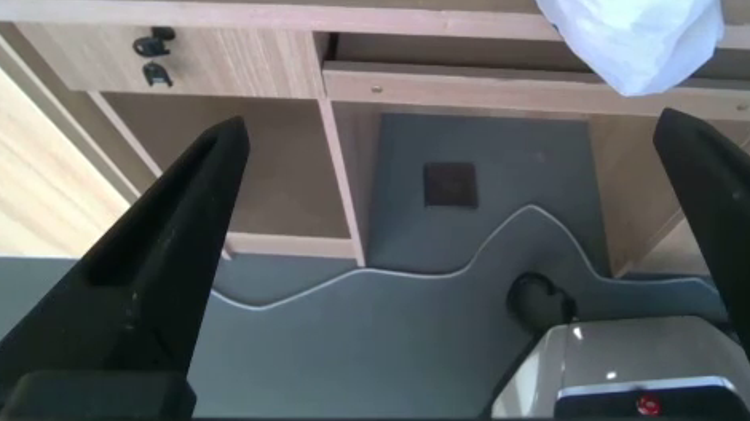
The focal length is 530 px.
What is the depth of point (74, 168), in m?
0.658
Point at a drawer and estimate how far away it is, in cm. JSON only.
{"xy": [225, 61], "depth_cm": 49.7}
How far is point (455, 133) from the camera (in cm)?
113.4
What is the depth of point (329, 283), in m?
0.973
